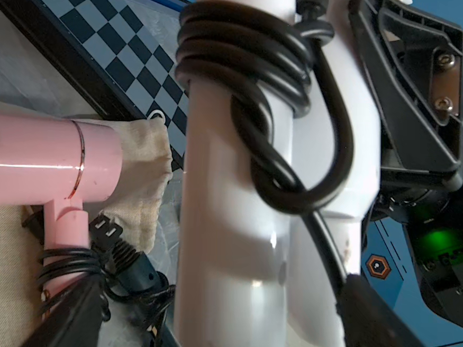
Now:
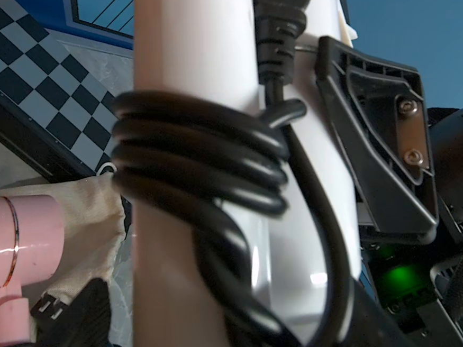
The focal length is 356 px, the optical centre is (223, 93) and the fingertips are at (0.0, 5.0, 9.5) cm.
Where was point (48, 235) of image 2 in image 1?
[108, 160]
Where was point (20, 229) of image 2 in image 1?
[86, 149]
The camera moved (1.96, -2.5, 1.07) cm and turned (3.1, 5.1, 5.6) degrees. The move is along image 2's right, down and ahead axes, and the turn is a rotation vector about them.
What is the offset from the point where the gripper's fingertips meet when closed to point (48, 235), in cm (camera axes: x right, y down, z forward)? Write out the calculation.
Match in image 1: (108, 160)
Lens distortion: small, but non-square pixels can throw off triangulation
Depth by eye ≈ 28.4 cm
Right of the camera ≈ -13.9 cm
Down from the camera ≈ 10.6 cm
From the fingertips = (right, down, depth) − fingertips = (-13.9, 10.6, 28.4) − (0.0, 5.0, 9.5) = (-13.9, 5.6, 18.9) cm
Would the fingertips close on that exact spot? no
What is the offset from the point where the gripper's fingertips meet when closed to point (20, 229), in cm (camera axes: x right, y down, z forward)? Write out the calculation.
Match in image 1: (86, 149)
Lens distortion: small, but non-square pixels can throw off triangulation
Depth by eye ≈ 27.0 cm
Right of the camera ≈ -15.3 cm
Down from the camera ≈ 9.6 cm
From the fingertips = (right, down, depth) − fingertips = (-15.3, 9.6, 27.0) − (0.0, 5.0, 9.5) = (-15.3, 4.6, 17.5) cm
Would the fingertips close on that exact spot? no
